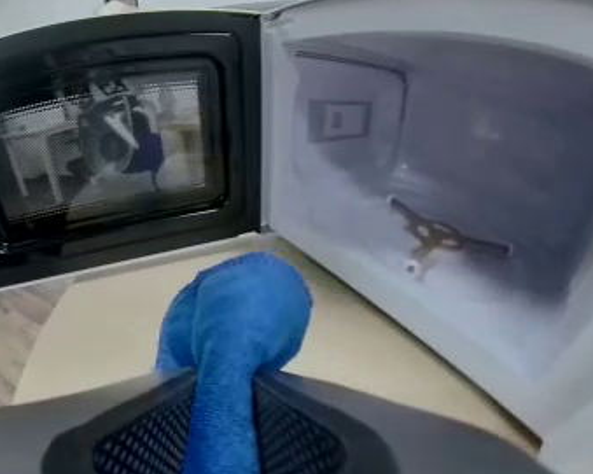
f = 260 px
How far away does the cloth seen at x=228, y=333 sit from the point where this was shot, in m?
~0.098 metres
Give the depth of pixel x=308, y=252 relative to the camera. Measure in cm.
~28.8 centimetres
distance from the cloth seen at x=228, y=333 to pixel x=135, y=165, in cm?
~20.9 centimetres
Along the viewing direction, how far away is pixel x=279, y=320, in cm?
~10.8 centimetres
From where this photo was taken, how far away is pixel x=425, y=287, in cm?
~22.4 centimetres
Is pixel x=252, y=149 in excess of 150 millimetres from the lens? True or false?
true
